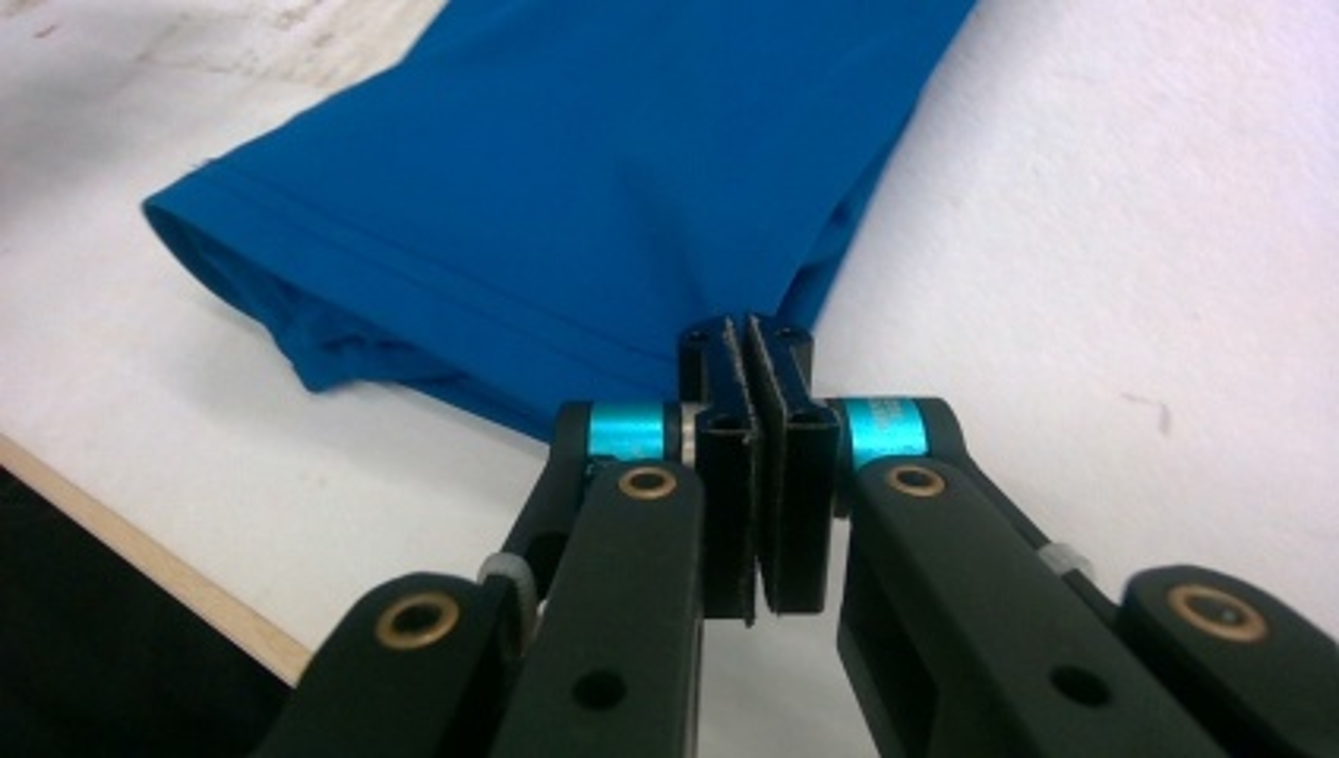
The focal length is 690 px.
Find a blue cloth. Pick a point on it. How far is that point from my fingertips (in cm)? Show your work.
Where the fingertips would meet: pixel (722, 418), depth ≈ 11.2 cm
Blue cloth: pixel (588, 181), depth ≈ 16.5 cm
Ahead = object depth − fingertip depth = 16.5 − 11.2 = 5.3 cm
Right of the fingertips ≈ -2.8 cm
Down from the fingertips ≈ -5.4 cm
Total distance = √(ahead² + right² + down²) = √(5.3² + (-2.8)² + (-5.4)²) = 8.1 cm
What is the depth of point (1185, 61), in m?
0.149
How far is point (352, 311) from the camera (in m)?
0.133
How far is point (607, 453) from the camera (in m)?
0.085
